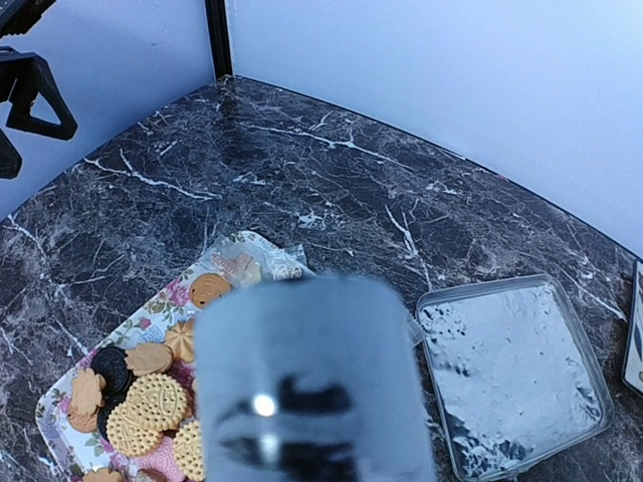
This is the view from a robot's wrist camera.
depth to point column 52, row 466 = 20.1 centimetres
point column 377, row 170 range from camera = 45.1 centimetres
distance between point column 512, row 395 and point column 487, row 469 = 7.4 centimetres
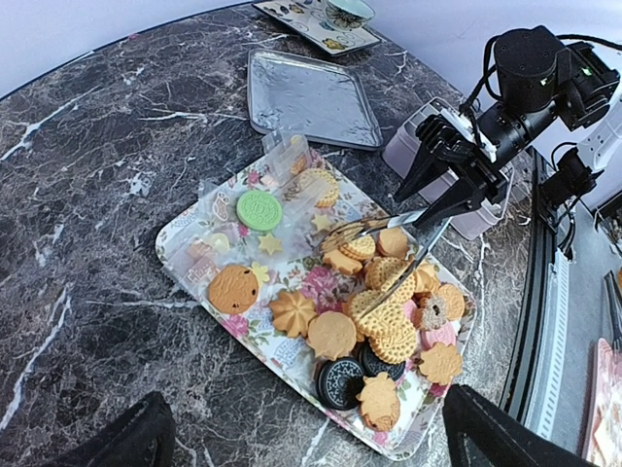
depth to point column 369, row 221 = 34.1 centimetres
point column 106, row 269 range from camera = 24.7 centimetres
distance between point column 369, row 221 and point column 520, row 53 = 22.2 centimetres
